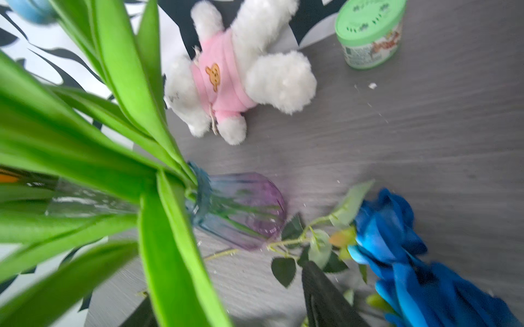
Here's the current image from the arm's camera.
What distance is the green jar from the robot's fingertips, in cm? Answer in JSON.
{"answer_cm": 25.4}
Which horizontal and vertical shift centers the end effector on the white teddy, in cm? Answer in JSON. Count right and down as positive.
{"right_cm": -3.1, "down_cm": -7.4}
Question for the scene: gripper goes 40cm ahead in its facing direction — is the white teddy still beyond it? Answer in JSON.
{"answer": false}
